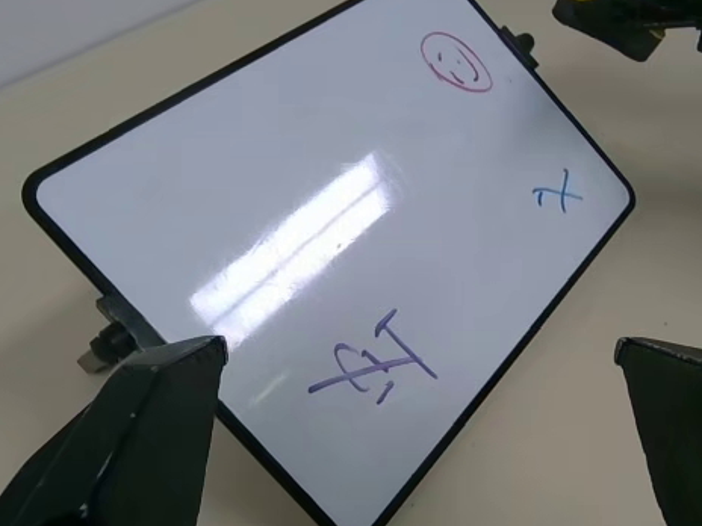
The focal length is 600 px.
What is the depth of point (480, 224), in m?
0.330
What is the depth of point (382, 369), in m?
0.276
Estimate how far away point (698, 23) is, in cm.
33.9
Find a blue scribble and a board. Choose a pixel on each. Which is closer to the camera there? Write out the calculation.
Blue scribble: at (565, 194), depth ≈ 36.9 cm
Board: at (372, 201), depth ≈ 30.3 cm
Comparison: 30.3 < 36.9
Answer: board
